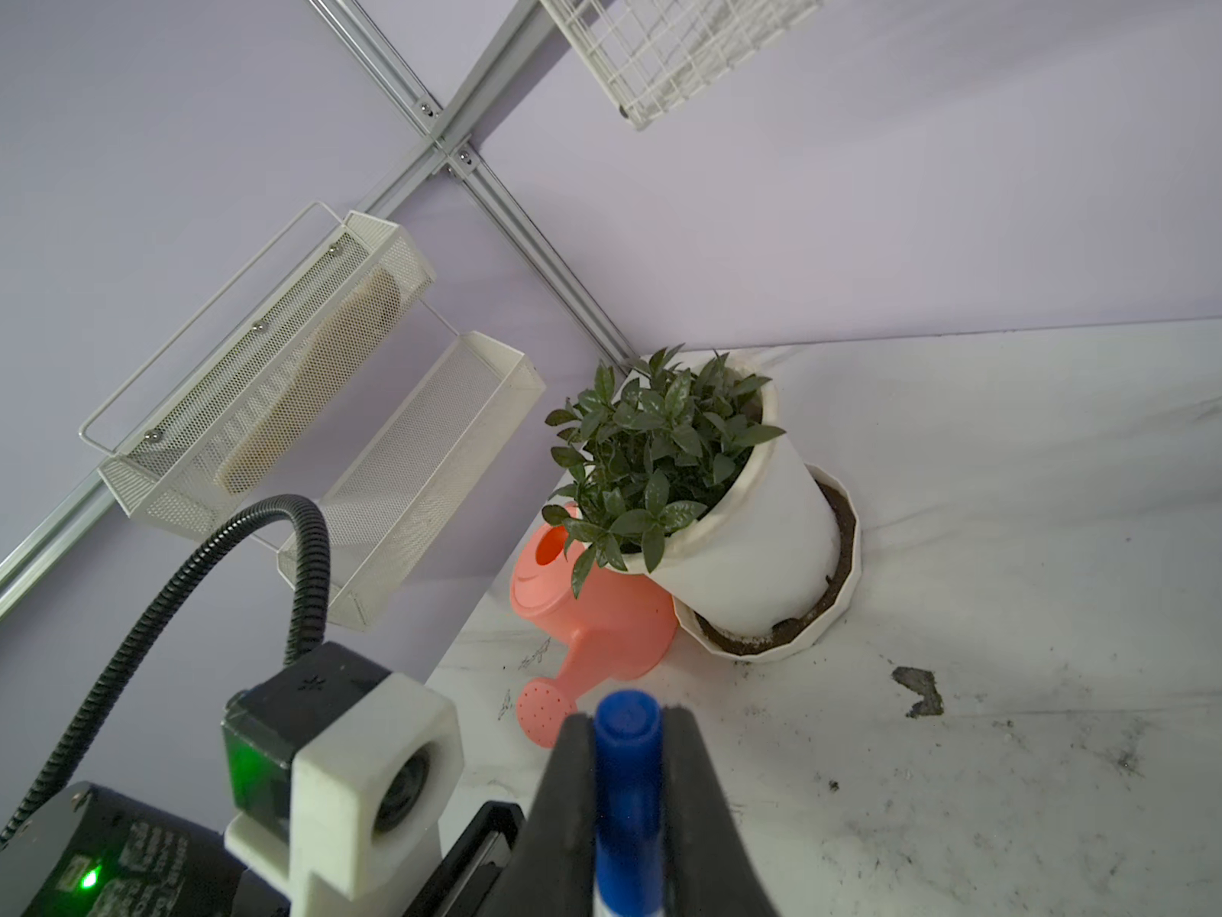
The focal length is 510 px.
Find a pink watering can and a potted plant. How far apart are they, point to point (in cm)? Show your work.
Pink watering can: pixel (614, 625), depth ≈ 40.5 cm
Potted plant: pixel (736, 479), depth ≈ 29.9 cm
Difference in the image plane ≈ 13.5 cm
Depth difference = 40.5 − 29.9 = 10.6 cm
Straight-line distance = √(difference in the image plane² + depth difference²) = √(13.5² + 10.6²) = 17.2 cm
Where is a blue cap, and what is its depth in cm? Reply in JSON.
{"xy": [629, 714], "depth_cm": 8.8}
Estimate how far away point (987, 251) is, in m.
0.371
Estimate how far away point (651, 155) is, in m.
0.492
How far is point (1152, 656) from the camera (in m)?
0.248
